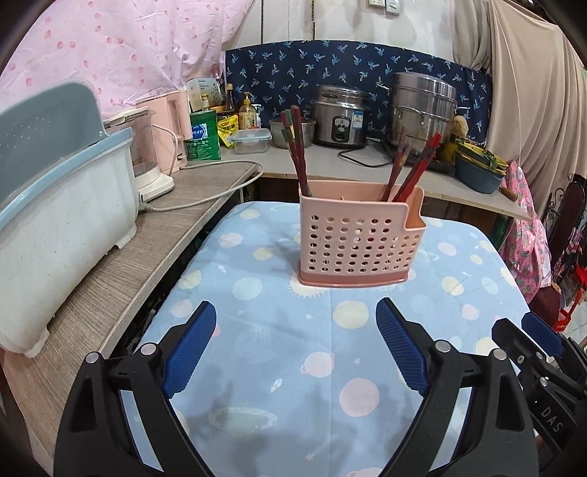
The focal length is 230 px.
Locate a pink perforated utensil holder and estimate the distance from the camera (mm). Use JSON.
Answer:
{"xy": [354, 239], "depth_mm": 292}

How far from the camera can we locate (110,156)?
0.22 metres

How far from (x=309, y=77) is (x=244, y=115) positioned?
1.263 feet

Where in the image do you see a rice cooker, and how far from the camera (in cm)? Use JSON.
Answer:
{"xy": [341, 117], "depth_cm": 76.9}

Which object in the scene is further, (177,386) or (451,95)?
(451,95)

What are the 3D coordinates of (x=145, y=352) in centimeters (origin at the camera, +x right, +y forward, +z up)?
(-5.6, 6.3, -4.3)

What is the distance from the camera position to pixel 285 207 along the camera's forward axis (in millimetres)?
535

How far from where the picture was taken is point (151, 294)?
0.985 ft

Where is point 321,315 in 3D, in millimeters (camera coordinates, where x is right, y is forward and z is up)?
(38, 296, -106)

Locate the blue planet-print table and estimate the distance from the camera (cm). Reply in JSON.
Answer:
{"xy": [294, 349], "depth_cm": 25.6}

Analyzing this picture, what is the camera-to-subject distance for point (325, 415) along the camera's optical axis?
0.18 metres

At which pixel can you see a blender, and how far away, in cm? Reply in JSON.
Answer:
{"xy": [147, 161], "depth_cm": 48.0}

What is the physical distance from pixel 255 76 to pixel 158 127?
2.549 ft

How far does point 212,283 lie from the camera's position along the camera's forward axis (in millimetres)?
339

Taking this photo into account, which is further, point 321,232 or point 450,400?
point 321,232

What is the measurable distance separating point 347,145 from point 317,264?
68.7 cm

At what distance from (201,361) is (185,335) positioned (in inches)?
8.02

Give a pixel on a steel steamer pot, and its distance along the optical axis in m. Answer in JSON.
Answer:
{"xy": [422, 106], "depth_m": 0.599}

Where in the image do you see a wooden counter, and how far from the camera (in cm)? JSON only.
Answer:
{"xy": [121, 272], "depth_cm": 26.5}

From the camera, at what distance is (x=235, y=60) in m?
0.90

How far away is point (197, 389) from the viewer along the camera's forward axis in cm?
20.3

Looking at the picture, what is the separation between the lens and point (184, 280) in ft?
1.12

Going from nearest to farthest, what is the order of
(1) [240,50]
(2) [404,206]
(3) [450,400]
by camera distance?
(3) [450,400]
(2) [404,206]
(1) [240,50]
